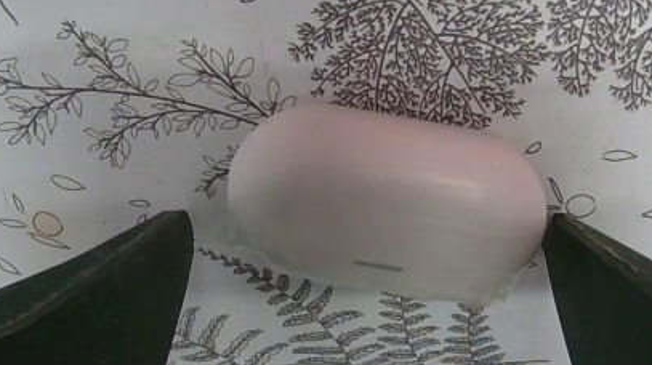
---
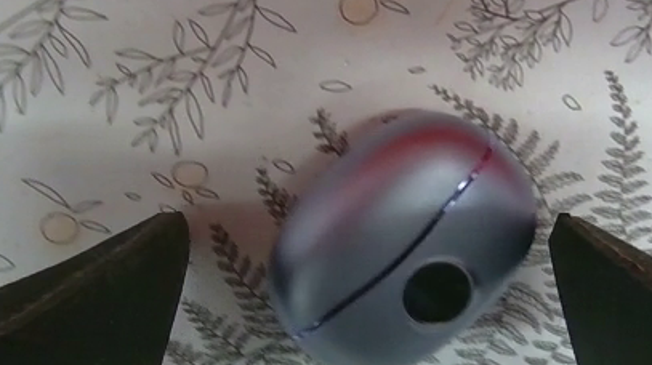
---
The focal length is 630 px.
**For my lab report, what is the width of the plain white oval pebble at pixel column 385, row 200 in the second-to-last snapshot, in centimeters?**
3.7 centimeters

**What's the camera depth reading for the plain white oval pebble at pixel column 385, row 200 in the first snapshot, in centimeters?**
12.5 centimeters

